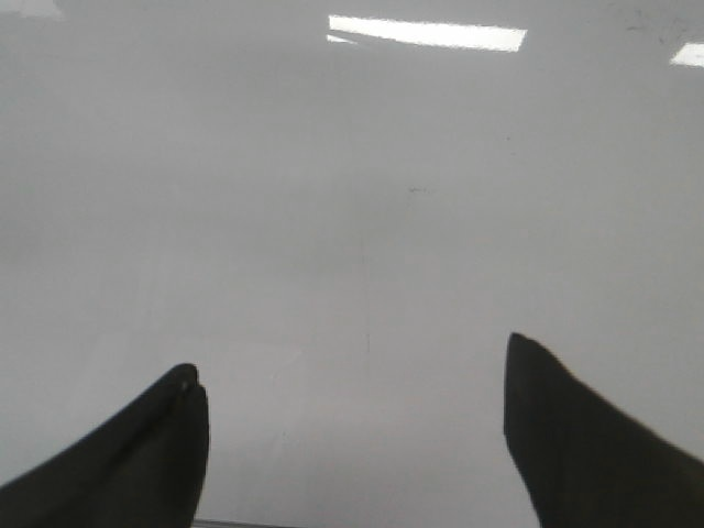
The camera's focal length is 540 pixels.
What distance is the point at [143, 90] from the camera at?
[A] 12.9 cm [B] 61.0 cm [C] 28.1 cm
C
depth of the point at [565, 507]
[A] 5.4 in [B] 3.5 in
B
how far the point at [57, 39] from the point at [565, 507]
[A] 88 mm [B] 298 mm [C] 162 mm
B
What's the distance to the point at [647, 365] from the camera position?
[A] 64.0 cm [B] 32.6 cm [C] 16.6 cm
B
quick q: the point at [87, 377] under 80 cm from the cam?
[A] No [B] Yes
B
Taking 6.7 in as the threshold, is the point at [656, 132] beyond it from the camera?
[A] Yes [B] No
A
